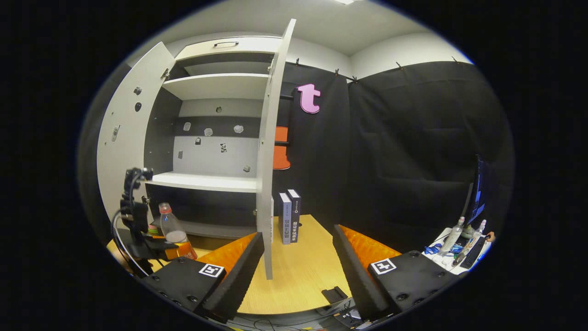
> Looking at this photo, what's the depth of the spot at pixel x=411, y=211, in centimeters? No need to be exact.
67
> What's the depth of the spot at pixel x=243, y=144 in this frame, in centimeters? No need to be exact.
74
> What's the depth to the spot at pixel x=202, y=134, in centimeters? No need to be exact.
66
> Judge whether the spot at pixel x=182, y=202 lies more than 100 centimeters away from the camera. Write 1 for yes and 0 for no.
0
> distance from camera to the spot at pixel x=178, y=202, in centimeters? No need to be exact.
62
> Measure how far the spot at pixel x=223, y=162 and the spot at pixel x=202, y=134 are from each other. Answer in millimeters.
219
